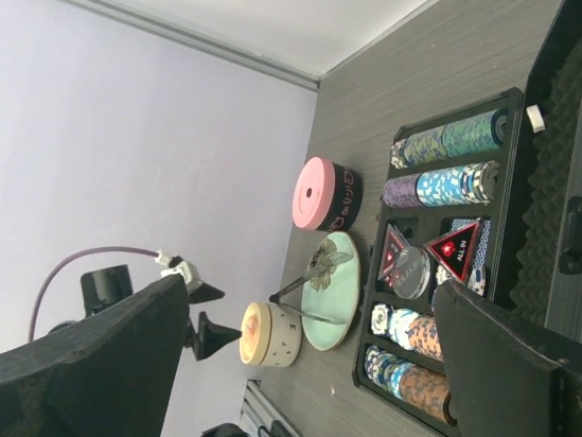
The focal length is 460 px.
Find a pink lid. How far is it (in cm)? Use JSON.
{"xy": [313, 194], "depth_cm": 76.2}
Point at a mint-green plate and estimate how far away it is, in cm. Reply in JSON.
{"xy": [332, 302], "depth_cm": 75.4}
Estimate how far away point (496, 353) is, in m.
0.097
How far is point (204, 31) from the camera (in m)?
0.974
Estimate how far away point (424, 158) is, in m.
0.517
